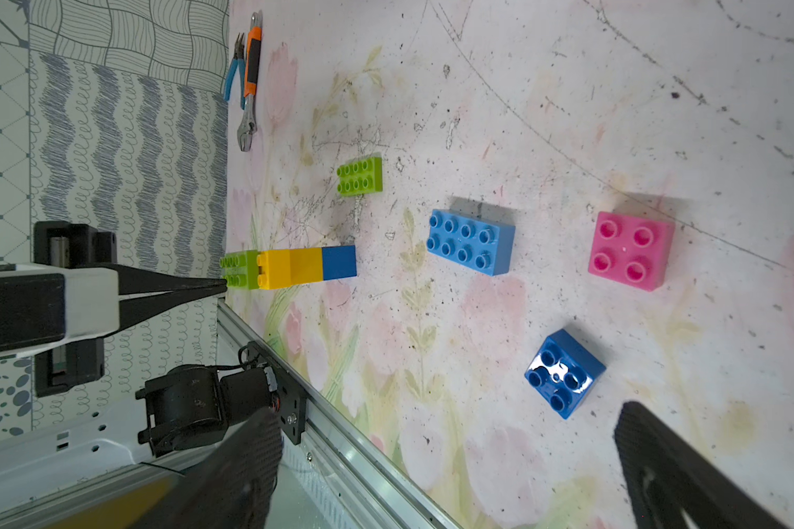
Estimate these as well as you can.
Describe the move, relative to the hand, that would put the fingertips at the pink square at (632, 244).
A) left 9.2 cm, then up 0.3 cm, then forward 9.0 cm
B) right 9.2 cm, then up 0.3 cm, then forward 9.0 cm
B) right 9.2 cm, then up 0.3 cm, then forward 9.0 cm
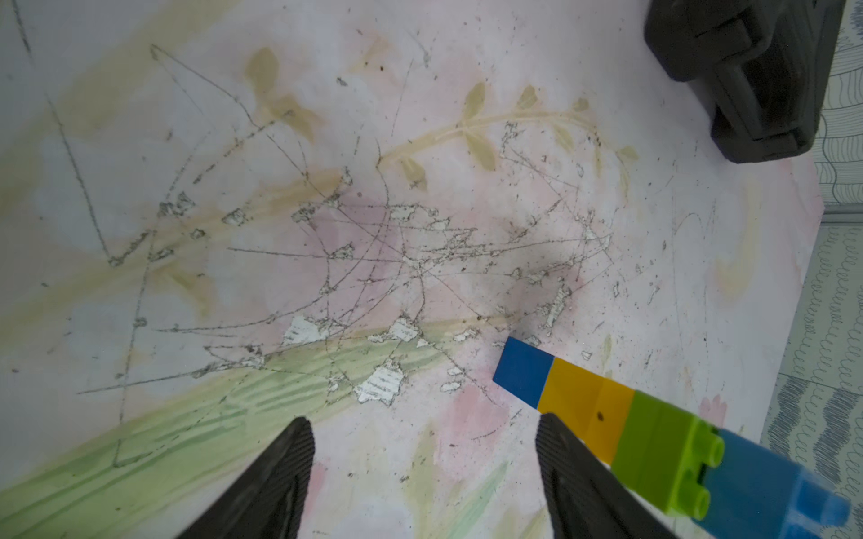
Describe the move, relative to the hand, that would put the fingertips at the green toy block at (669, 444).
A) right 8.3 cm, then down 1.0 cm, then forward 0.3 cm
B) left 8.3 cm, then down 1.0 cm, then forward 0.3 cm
A) right 8.3 cm, then down 1.0 cm, then forward 0.3 cm
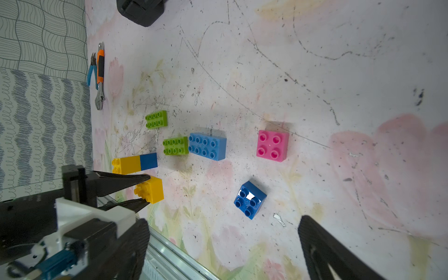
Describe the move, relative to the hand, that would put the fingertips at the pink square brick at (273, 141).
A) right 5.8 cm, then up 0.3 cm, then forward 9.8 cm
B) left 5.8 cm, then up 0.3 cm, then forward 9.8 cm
A) right 5.8 cm, then up 0.3 cm, then forward 9.8 cm
